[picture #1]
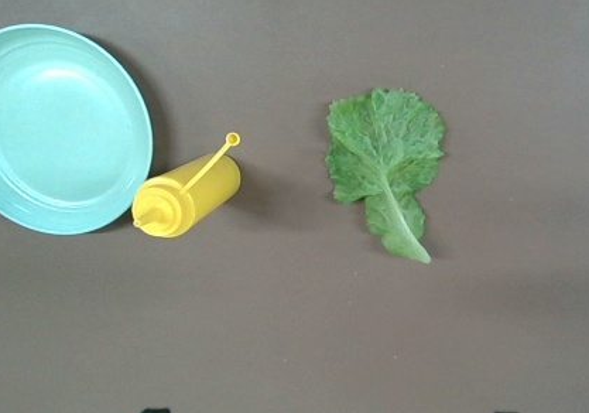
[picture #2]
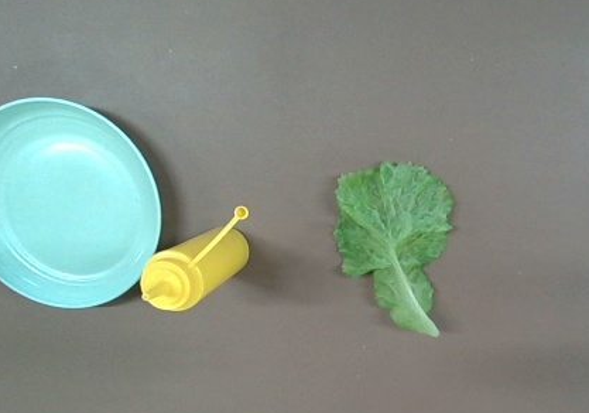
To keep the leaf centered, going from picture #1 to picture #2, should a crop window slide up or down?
down

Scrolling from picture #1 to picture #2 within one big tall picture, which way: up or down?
up

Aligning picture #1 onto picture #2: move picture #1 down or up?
down

